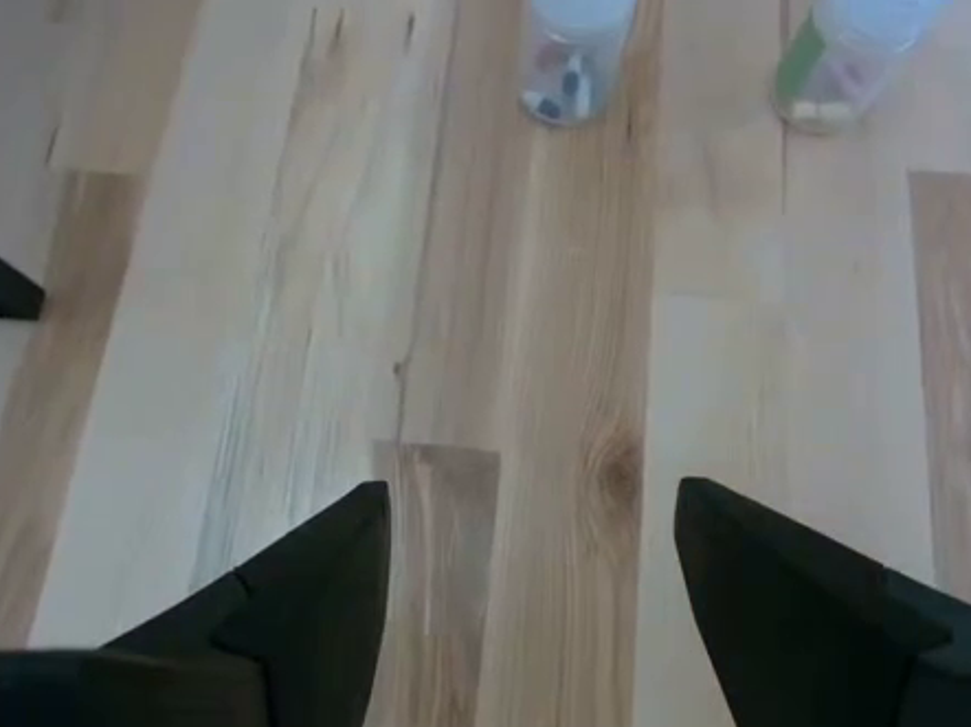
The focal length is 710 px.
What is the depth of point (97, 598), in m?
0.21
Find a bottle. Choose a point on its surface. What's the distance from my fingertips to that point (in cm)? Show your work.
Where the fingertips would meet: at (534, 514), depth ≈ 11.0 cm
Bottle: at (556, 88), depth ≈ 24.3 cm
Forward = object depth − fingertip depth = 24.3 − 11.0 = 13.3 cm
Right of the fingertips ≈ 2.0 cm
Down from the fingertips ≈ -12.2 cm
Distance = √(forward² + right² + down²) = √(13.3² + 2.0² + (-12.2)²) = 18.2 cm
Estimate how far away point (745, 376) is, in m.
0.23
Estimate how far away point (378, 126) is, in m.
0.26
